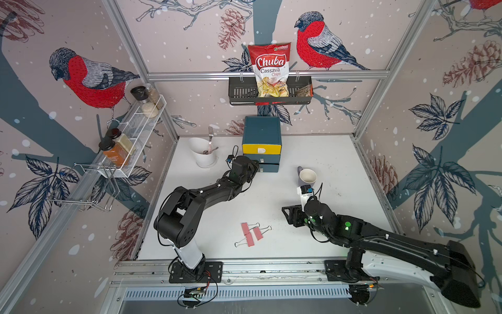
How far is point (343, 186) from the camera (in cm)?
99.3
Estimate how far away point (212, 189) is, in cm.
60.4
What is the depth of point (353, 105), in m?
1.133
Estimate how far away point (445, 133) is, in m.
0.689
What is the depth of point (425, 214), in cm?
77.6
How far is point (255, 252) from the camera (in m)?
0.800
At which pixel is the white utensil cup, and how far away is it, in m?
(208, 158), 1.001 m
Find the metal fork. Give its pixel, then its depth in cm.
(211, 130), 104.3 cm
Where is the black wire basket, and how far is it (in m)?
(302, 94), 0.908 m
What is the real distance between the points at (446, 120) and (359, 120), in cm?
51.9
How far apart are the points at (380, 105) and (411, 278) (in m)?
0.835
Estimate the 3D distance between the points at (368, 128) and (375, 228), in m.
0.813
